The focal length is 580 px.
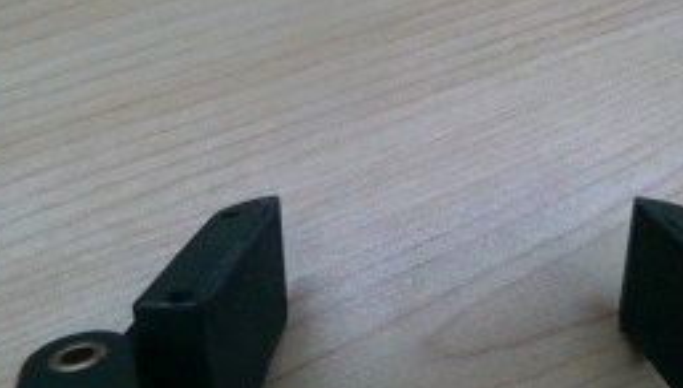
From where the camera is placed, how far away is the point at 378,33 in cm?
14.4

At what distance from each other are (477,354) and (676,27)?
0.10m

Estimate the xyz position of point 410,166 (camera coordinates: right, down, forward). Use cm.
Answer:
(1.5, -0.6, 12.3)

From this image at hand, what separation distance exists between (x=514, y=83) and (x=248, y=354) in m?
0.09

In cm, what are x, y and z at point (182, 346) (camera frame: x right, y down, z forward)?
(-1.8, 1.7, 6.6)

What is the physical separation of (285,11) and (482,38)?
50 mm

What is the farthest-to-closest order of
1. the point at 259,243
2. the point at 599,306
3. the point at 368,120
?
the point at 368,120, the point at 599,306, the point at 259,243

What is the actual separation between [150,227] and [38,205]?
25mm

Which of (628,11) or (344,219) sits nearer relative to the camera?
(344,219)

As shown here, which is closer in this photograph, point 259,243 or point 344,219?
point 259,243

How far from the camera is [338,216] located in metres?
0.12

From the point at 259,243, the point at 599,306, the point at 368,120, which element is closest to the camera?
the point at 259,243

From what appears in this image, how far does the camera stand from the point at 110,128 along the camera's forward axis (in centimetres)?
13.5

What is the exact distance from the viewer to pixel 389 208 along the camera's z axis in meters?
0.12

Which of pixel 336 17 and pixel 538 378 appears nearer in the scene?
pixel 538 378

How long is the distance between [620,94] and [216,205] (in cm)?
9.4

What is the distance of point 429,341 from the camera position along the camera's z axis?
10.3 centimetres

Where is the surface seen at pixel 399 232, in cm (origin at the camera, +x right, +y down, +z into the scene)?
(1.2, 0.8, 11.5)

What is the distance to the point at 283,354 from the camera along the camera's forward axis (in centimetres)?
10.4

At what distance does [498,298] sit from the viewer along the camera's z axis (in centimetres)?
10.6

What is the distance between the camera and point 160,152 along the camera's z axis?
13.0 cm

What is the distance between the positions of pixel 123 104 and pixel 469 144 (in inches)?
3.12

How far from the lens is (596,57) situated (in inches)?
5.28
